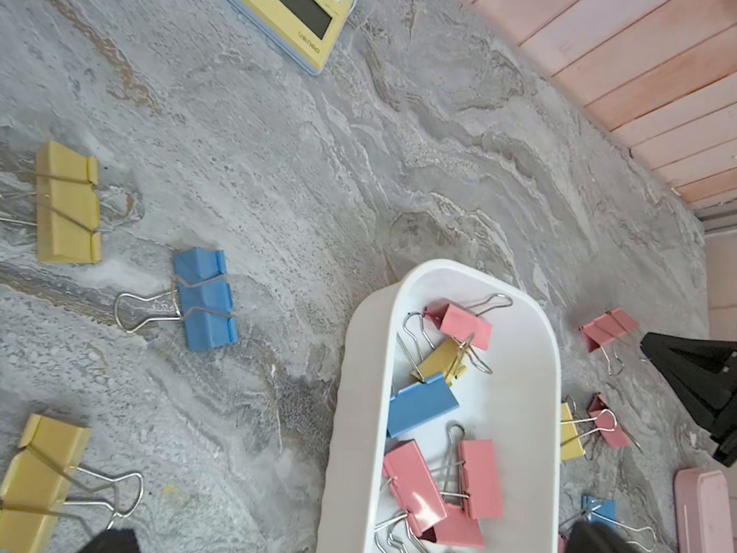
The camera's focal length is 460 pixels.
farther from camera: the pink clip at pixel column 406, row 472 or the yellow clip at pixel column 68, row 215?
The pink clip.
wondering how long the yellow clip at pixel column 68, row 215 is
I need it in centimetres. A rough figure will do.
5 centimetres.
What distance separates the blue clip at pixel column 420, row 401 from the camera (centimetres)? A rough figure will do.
30 centimetres.
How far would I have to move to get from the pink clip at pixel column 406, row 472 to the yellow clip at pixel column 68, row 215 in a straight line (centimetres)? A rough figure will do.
24 centimetres.
